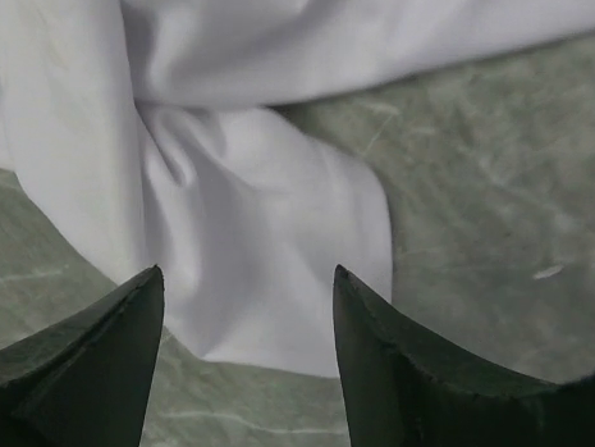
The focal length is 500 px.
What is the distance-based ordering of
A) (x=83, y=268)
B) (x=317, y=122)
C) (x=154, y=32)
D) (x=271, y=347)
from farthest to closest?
(x=83, y=268), (x=271, y=347), (x=317, y=122), (x=154, y=32)

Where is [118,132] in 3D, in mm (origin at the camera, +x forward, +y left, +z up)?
(150, 55, 28)

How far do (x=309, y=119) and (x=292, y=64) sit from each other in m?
0.028

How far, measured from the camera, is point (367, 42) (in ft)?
0.575

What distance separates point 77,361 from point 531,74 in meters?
0.164

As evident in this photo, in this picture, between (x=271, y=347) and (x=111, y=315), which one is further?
(x=271, y=347)

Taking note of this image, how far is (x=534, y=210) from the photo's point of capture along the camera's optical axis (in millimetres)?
189

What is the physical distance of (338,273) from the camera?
14.2 centimetres

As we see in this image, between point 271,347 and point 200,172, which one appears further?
point 271,347

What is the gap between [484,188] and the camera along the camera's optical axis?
0.190 metres

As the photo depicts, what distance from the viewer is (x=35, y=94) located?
16.4 cm

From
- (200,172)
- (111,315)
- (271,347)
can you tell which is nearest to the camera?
(111,315)

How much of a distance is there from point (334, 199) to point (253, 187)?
3.1 centimetres

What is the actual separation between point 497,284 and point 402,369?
0.138 meters

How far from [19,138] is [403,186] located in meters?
0.146

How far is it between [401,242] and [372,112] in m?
0.053

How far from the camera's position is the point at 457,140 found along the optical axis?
18.5cm

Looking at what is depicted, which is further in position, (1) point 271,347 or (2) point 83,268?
(2) point 83,268

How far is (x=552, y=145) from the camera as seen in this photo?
0.179 meters

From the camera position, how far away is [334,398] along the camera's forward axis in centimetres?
23.9

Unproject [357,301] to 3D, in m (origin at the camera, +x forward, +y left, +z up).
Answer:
(0.114, -0.013, -0.017)

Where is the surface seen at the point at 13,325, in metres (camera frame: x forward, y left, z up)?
(0.269, 0.158, -0.057)

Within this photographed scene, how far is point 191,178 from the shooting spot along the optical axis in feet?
0.552
